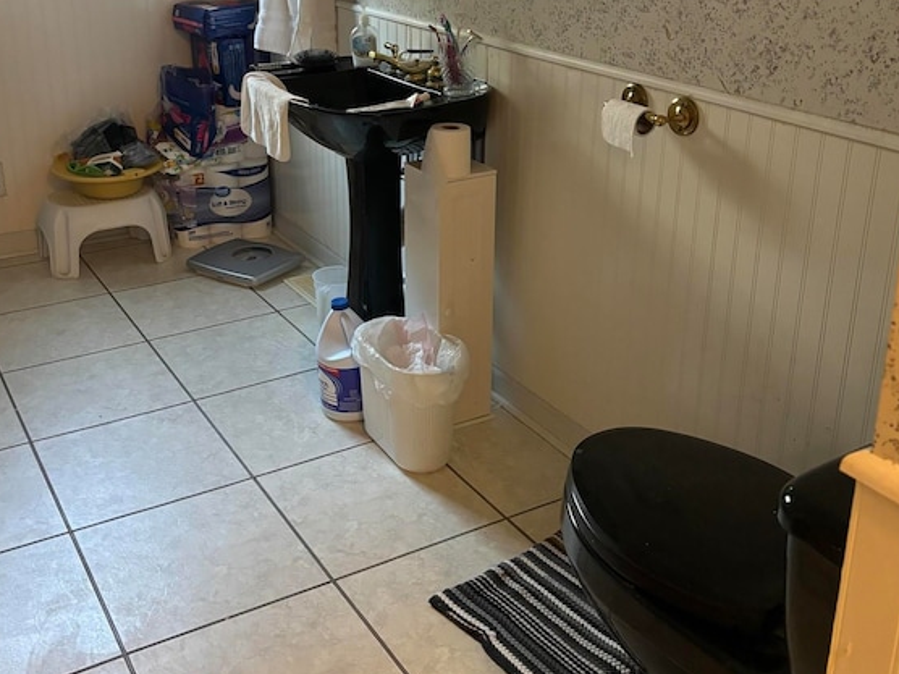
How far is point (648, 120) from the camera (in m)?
1.975
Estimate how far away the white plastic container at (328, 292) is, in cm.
312.7
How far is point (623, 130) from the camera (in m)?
2.016
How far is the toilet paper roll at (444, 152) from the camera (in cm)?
238.5
